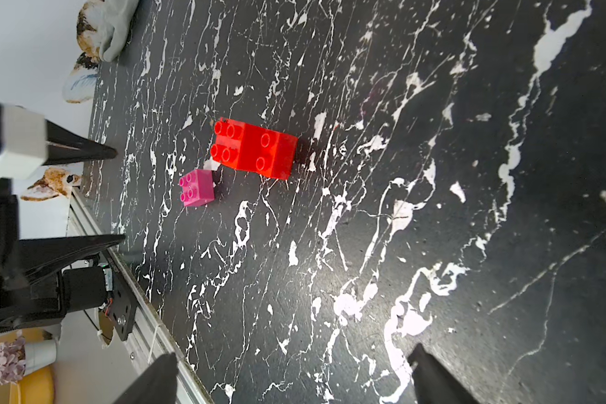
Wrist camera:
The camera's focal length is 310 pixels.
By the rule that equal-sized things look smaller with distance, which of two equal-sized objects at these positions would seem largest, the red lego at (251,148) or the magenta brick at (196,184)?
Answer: the red lego
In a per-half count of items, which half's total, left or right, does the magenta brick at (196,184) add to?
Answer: left
